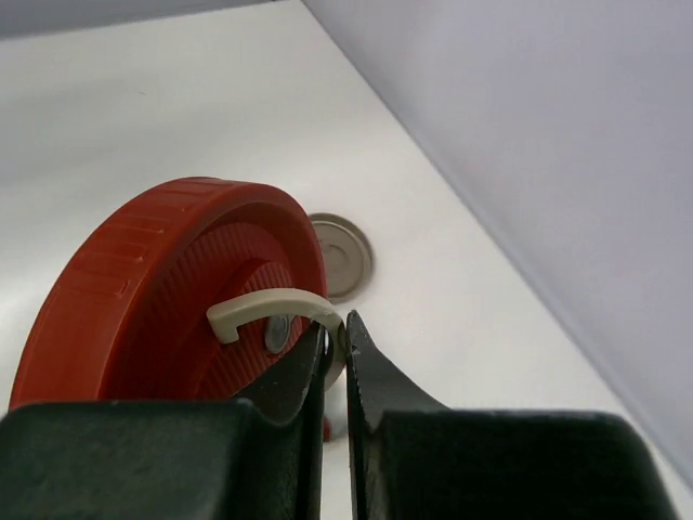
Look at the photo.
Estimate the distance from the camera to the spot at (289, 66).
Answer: 25.9 in
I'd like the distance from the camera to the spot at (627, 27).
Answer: 15.8 in
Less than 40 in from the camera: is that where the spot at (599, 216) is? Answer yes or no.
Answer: Yes
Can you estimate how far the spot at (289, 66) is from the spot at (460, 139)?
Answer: 11.3 in
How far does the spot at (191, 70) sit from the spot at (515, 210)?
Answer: 19.6 in
